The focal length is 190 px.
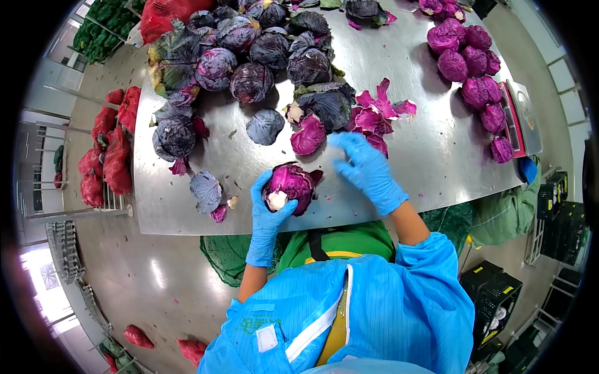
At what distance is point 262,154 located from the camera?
19.19 inches

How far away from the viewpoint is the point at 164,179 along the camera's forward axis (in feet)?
1.69

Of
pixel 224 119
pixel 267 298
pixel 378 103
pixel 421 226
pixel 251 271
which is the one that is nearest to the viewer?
pixel 267 298

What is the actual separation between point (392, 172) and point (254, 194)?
0.34m

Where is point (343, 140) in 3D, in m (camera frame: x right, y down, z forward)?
(0.071, -0.080, 0.343)

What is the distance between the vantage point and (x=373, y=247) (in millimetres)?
437

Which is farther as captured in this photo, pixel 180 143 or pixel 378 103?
pixel 378 103

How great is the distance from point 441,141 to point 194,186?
0.72m

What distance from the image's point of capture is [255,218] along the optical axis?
37.4 cm

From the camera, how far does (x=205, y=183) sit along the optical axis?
493mm

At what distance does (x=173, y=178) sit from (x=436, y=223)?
1.22 m

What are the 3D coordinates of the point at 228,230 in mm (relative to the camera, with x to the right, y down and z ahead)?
(-216, 132, 499)

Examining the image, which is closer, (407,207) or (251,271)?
(407,207)

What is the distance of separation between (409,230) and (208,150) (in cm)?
54.5

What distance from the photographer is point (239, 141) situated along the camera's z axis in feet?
1.63

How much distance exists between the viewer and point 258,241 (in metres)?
0.36

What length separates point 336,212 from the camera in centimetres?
48.1

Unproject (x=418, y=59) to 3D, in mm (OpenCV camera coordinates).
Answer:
(368, -403, 444)

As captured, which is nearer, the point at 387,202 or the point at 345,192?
the point at 387,202

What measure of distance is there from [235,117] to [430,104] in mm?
575

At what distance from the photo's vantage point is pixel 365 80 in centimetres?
46.8

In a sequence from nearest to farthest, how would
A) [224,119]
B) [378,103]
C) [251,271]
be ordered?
[251,271] < [378,103] < [224,119]

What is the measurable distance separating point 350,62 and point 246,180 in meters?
0.45
